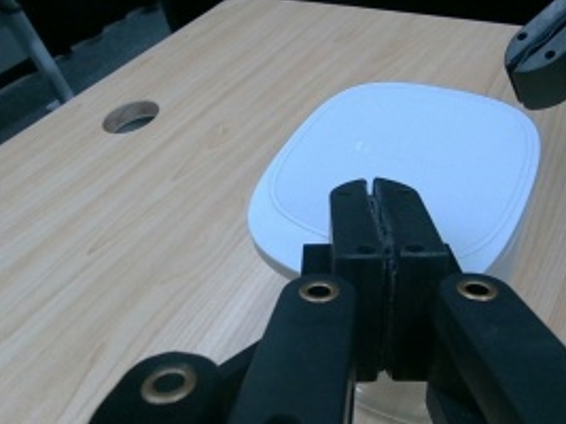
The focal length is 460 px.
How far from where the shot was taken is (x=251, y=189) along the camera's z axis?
0.319m

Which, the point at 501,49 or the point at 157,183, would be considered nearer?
the point at 157,183

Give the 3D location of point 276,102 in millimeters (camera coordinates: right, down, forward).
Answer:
(-4, -91, 391)

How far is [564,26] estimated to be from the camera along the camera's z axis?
143mm

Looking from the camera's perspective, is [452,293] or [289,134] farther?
[289,134]

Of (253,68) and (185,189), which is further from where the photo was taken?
(253,68)

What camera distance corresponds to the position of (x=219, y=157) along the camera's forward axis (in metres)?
0.351

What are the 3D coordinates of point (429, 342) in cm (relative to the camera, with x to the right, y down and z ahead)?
(2.7, 2.4, 8.2)

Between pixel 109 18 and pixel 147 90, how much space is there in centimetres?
206.2

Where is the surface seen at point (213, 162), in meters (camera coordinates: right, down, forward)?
(-0.050, -0.036, 0.349)

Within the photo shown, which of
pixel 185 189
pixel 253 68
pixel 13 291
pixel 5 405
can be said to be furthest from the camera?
pixel 253 68

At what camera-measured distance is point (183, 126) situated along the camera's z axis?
39.1cm

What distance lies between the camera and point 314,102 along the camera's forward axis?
0.380 metres

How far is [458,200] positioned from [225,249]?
185 millimetres

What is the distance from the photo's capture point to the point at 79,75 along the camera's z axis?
6.858ft

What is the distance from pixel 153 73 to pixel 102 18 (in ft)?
6.602

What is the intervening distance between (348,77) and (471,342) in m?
0.366

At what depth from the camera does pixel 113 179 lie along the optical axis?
1.170 feet

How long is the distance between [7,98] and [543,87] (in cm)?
225.9

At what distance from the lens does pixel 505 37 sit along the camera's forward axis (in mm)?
398

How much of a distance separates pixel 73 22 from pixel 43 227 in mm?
2106

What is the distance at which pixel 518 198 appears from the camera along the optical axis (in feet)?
0.374

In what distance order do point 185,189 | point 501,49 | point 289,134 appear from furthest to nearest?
point 501,49 > point 289,134 > point 185,189
